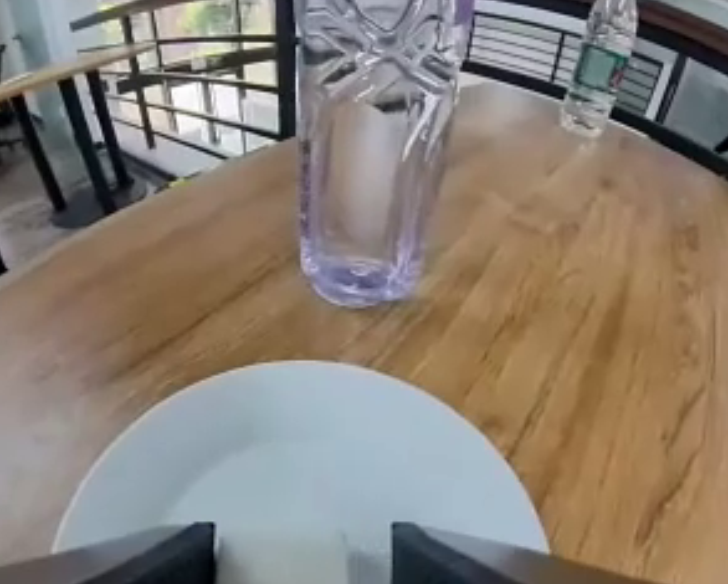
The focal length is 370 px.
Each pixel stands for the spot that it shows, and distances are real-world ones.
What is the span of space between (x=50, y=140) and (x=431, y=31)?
12.124 ft

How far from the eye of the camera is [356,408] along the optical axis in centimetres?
13.3

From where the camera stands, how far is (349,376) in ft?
0.457

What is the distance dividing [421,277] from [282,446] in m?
0.123

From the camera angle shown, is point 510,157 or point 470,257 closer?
point 470,257

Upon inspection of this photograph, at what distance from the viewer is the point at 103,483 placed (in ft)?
0.298

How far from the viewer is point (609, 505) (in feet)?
0.396

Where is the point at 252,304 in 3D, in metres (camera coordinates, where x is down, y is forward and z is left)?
(0.005, 0.178, 0.054)

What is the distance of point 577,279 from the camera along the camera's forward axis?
22.7 cm

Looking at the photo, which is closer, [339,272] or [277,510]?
[277,510]

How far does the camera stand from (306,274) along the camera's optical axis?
7.63 inches

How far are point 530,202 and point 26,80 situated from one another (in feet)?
5.886

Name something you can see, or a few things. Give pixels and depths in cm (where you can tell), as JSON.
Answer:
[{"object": "clear water bottle", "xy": [376, 26]}, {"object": "white plate", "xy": [296, 408], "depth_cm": 13.0}]

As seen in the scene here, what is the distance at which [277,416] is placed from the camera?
0.127 meters

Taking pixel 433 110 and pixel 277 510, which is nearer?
pixel 277 510

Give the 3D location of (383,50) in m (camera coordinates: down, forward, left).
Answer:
(-0.078, 0.115, -0.008)

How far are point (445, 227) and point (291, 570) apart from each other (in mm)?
218

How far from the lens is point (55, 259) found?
0.192 metres
